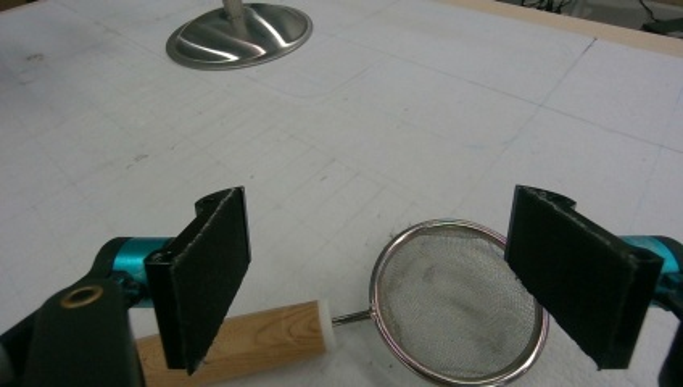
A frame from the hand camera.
pixel (136, 266) depth value (mm): 71
distance to pixel (474, 226) minus distance to pixel (583, 297) (mm): 104
pixel (476, 173) / pixel (474, 226) distance (mm): 45
